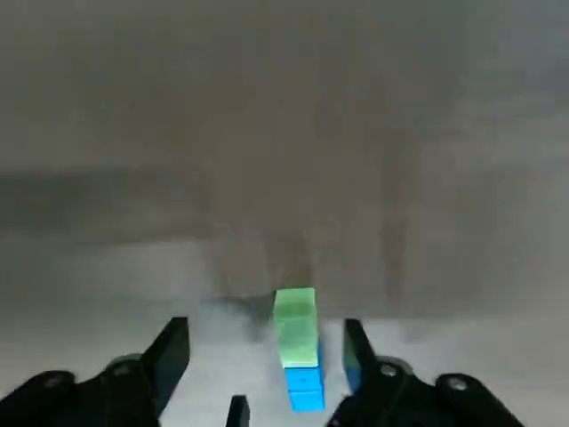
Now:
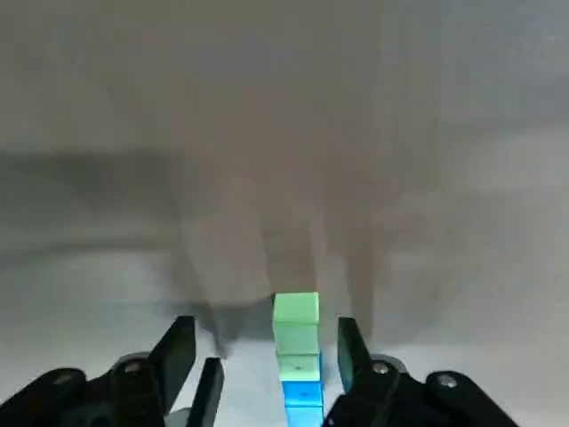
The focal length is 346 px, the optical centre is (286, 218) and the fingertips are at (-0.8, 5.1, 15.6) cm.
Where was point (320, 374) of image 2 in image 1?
[319, 360]
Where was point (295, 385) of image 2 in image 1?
[295, 371]
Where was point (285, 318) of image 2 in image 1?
[285, 311]
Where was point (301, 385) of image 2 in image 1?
[301, 371]
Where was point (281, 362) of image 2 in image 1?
[282, 348]
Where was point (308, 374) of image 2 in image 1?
[307, 361]
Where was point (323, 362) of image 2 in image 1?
[322, 349]
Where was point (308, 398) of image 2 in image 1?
[308, 383]
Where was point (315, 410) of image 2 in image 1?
[314, 394]
